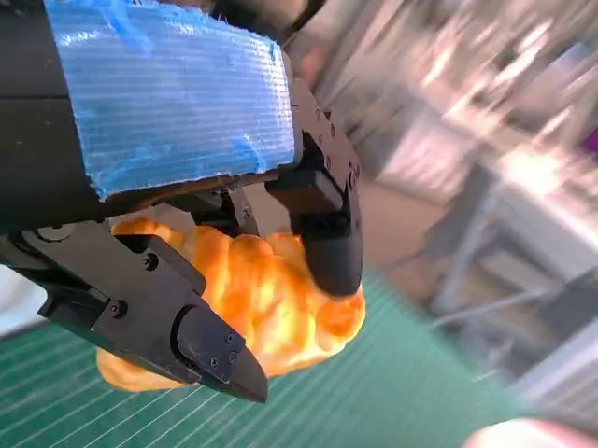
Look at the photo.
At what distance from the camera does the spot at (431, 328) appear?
Approximately 41.0 cm.
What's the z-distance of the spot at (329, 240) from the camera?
I'd say 13.1 cm.
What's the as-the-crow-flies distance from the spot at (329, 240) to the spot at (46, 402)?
approx 17.8 cm
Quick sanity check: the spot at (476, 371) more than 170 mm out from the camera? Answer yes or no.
yes
